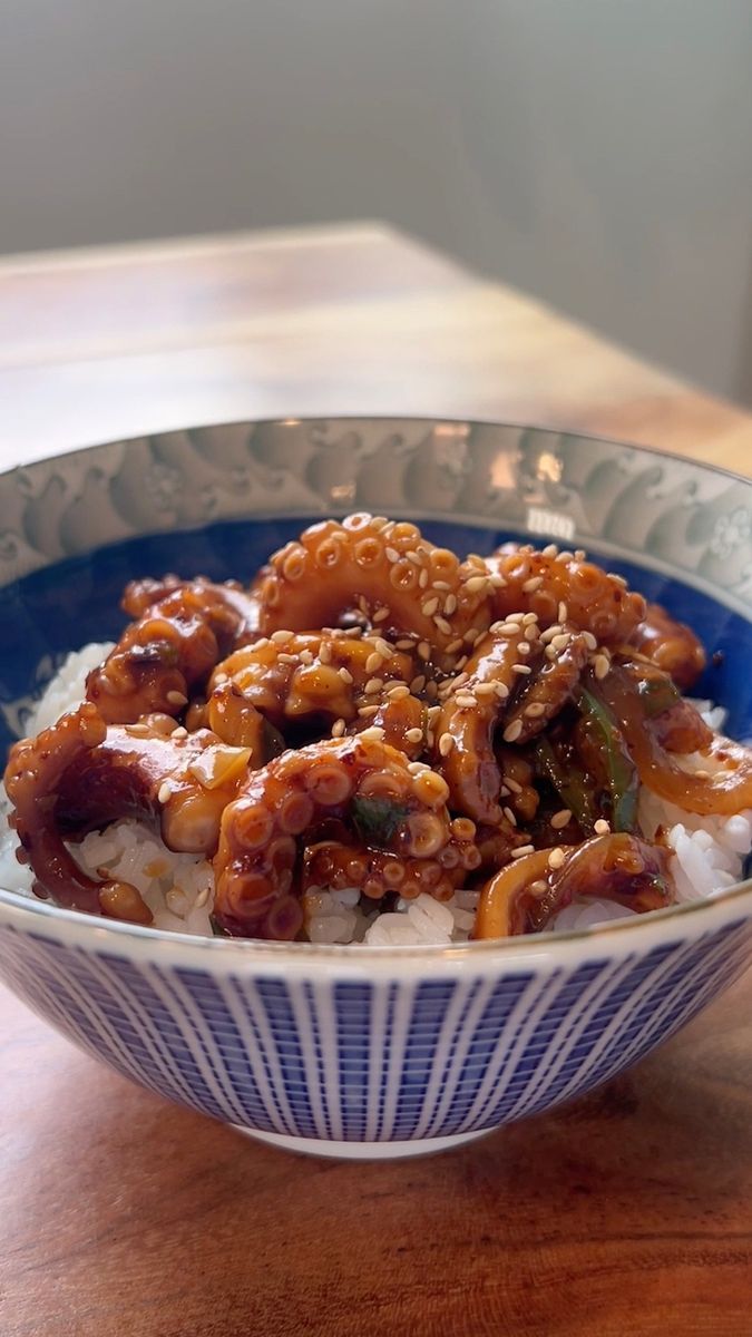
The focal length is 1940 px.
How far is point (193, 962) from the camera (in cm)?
33.2
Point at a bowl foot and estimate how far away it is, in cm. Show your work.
Location: (361, 1148)
Endpoints: (233, 1125), (481, 1137)
Size in pixels = √((481 - 233)² + (1137 - 1125)²) = 248 px
Physical size ≈ 5.2 cm
Distance from the camera = focal length · physical size / size in pixels = 1940 · 5.2 / 248 = 40.7 cm
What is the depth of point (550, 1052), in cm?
36.1
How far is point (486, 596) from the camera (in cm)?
45.9
